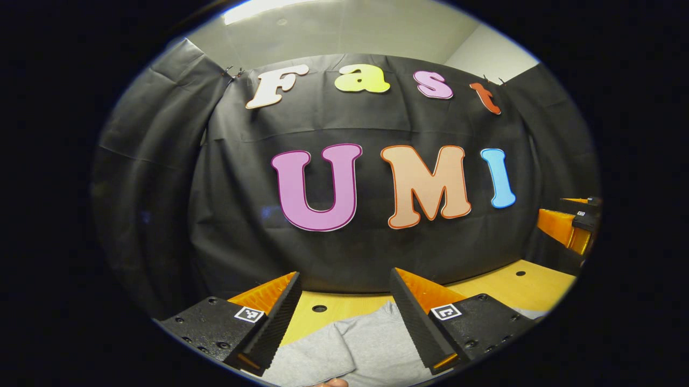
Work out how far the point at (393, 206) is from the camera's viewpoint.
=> 0.56m
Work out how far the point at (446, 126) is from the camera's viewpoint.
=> 0.57m
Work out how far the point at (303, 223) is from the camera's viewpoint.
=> 0.58m
